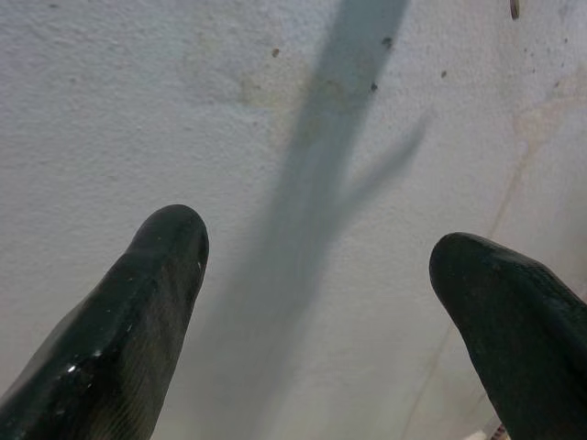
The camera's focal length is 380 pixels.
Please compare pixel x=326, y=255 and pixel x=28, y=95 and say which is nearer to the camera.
pixel x=28, y=95

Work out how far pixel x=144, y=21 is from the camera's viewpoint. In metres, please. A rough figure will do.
0.16m

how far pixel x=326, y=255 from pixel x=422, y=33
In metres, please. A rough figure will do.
0.16m

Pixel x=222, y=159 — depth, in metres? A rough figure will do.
0.21m

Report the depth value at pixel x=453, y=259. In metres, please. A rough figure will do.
0.09m

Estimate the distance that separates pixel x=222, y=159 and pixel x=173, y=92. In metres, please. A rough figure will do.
0.04m

